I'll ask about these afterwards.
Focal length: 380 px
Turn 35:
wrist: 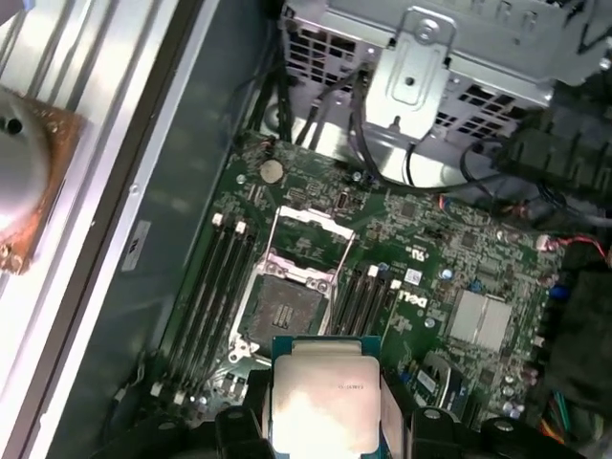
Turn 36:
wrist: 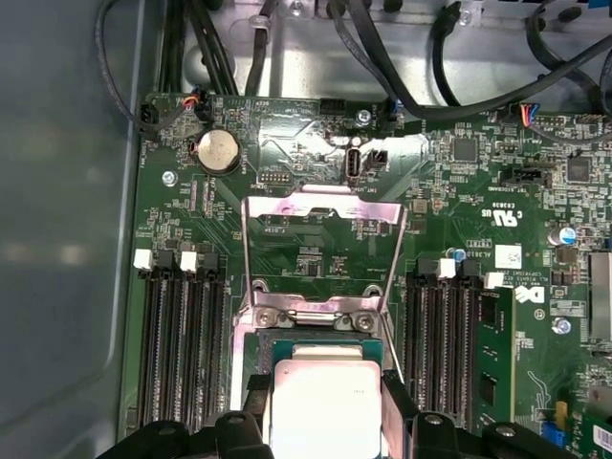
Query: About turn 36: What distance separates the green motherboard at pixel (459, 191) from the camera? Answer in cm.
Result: about 18.8 cm
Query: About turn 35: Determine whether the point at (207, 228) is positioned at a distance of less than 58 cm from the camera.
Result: yes
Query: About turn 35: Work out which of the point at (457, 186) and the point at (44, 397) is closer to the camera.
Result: the point at (44, 397)
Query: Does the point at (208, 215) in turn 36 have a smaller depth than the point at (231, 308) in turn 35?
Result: yes
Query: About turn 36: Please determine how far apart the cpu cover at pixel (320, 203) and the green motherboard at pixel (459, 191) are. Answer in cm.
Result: about 8.8 cm
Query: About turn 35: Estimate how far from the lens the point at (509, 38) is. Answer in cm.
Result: about 25.5 cm
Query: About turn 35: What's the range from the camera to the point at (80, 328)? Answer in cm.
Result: about 17.6 cm
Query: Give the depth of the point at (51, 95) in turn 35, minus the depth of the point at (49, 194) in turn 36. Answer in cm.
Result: 23.1 cm
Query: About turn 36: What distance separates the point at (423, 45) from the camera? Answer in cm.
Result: about 20.8 cm
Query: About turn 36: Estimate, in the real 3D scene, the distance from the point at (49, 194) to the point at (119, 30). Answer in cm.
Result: about 8.7 cm
